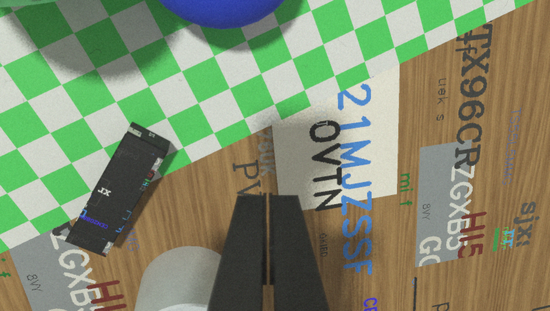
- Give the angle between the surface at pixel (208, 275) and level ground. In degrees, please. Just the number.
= 89
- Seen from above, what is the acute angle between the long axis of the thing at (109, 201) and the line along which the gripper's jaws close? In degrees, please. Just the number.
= 57
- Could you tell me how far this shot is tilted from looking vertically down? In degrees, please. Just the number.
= 22
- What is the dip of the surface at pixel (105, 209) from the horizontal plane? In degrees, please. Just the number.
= 0
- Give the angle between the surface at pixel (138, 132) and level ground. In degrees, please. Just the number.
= 89
